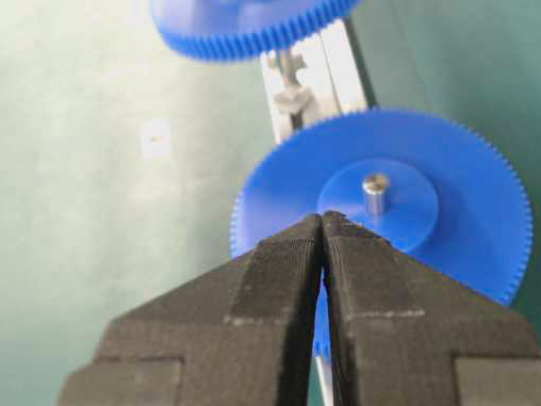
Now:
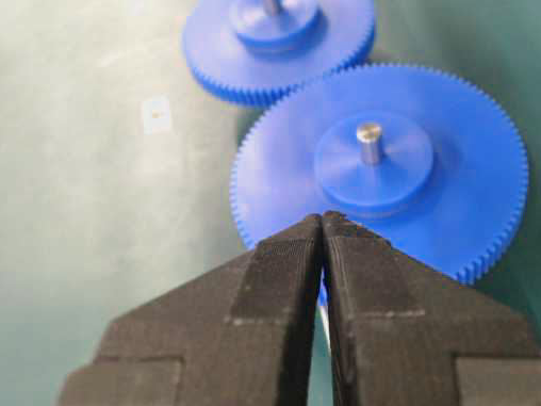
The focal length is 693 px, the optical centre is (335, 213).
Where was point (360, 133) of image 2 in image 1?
[366, 184]
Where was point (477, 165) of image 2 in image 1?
[482, 221]
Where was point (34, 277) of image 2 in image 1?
[23, 302]
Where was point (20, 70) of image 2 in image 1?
[17, 82]
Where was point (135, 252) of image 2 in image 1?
[128, 281]
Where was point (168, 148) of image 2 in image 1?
[166, 174]
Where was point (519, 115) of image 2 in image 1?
[522, 163]
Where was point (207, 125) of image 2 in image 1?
[206, 152]
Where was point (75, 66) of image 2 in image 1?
[73, 81]
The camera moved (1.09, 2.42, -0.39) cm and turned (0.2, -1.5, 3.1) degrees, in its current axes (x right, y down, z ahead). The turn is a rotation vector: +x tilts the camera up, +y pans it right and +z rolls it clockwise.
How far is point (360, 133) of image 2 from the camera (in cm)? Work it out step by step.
In image 1: (366, 184)
Lens distortion: small
Without the rotation = (366, 184) rotated by (-0.2, 1.5, -3.1) degrees = (383, 184)
Parallax in y = 184 − 133 = 51 px
Pixels from centre = 184 − 213 = -29 px
Depth = (focal length × move down − pixels from centre × move ahead) ÷ parallax = (693 × 2.42 − (-29) × (-0.39)) ÷ 51 = (1677.06 − 11.31) ÷ 51 = 1665.75 ÷ 51 = 32.7 cm
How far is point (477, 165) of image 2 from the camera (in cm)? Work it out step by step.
In image 1: (482, 221)
Lens distortion: small
Without the rotation = (482, 221) rotated by (-0.2, 1.5, -3.1) degrees = (501, 215)
Parallax in y = 215 − 165 = 50 px
Pixels from centre = 215 − 213 = 2 px
Depth = (focal length × move down − pixels from centre × move ahead) ÷ parallax = (693 × 2.42 − 2 × (-0.39)) ÷ 50 = (1677.06 − (-0.78)) ÷ 50 = 1677.84 ÷ 50 = 33.6 cm
